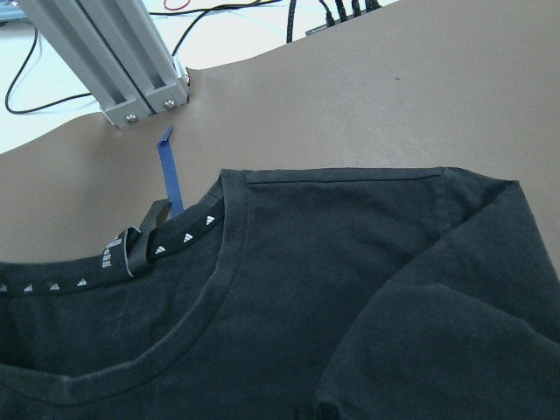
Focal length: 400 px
Give the 3D distance separating the spot at pixel <402, 204> and the spot at pixel <246, 131>. Report lengths in cm. Answer in a sentence. That's roughly 13.1 cm.
Depth difference? the spot at pixel <246, 131> vs. the spot at pixel <475, 307>. Report lengths in cm. Answer in a sentence. The gap is 10.6 cm.
Estimate how far from the lens the spot at pixel <192, 397> is. Report lengths in cm. Tell me briefly. Close to 22.5 cm.
I need the actual distance from the spot at pixel <177, 255> to the spot at pixel <142, 283>, not the on-screen one. Report lengths in cm. Answer in a sentence. My estimate is 2.9 cm.
In this picture, how far from the camera is the spot at pixel <177, 255>? Report lengths in cm. Tell me briefly. Maybe 26.9 cm.
So how far is the spot at pixel <192, 397> from the spot at pixel <475, 307>? Report lengths in cm. Tell me briefly. Close to 15.9 cm.
How far into the scene is the spot at pixel <498, 204>, counting from the camera? Report lengths in cm. Answer in a sentence. The spot at pixel <498, 204> sits about 23.9 cm away.
Range to the spot at pixel <142, 283>? Report lengths in cm. Answer in a sentence. It's roughly 26.4 cm from the lens.
